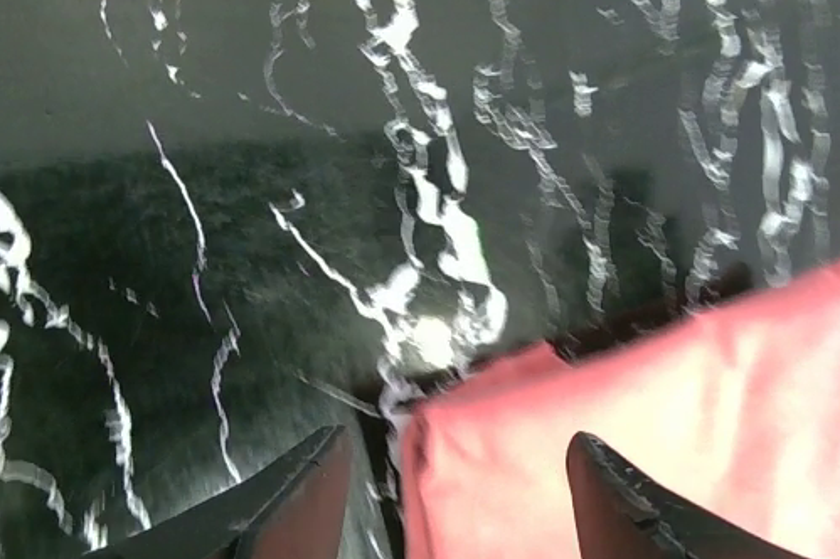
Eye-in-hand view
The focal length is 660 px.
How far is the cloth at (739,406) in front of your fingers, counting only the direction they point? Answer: 0.077 m
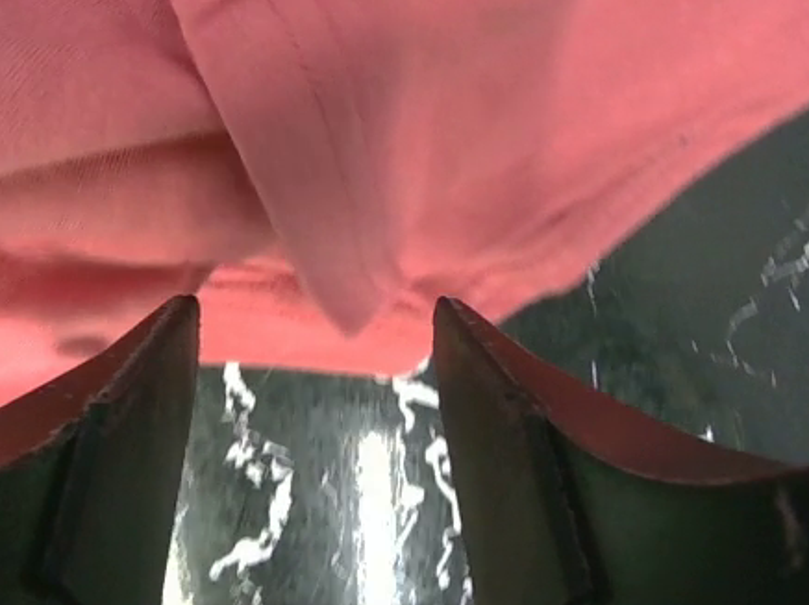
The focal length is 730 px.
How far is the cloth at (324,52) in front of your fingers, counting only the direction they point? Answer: 0.033 m
